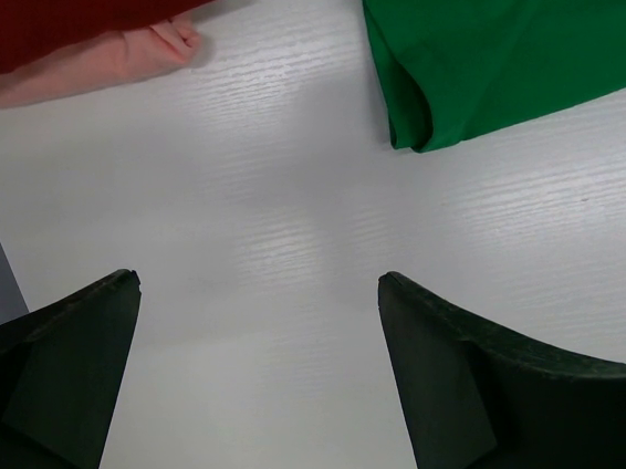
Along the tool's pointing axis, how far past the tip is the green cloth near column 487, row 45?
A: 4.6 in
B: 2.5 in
A
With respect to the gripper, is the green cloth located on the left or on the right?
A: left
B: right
B
